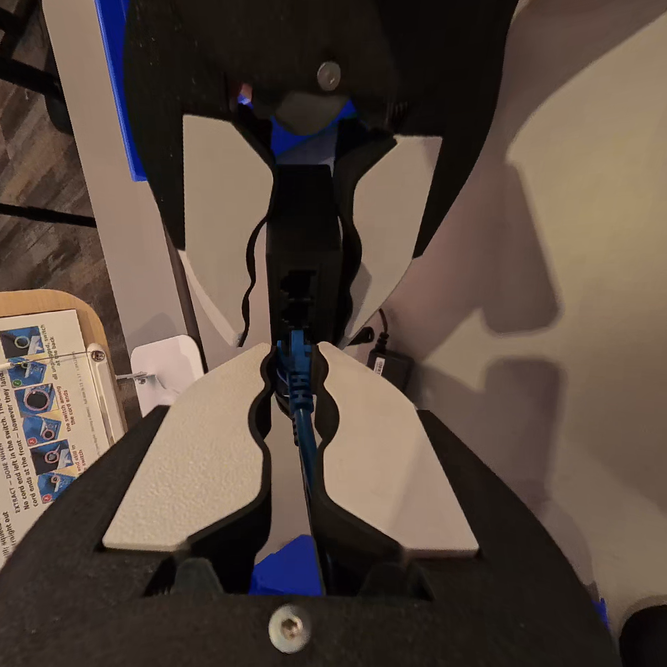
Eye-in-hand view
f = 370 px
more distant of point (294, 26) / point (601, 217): point (601, 217)
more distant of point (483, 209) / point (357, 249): point (483, 209)
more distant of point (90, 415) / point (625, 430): point (90, 415)
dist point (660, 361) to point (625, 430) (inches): 2.0
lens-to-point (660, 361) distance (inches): 10.3
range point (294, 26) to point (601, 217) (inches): 10.1
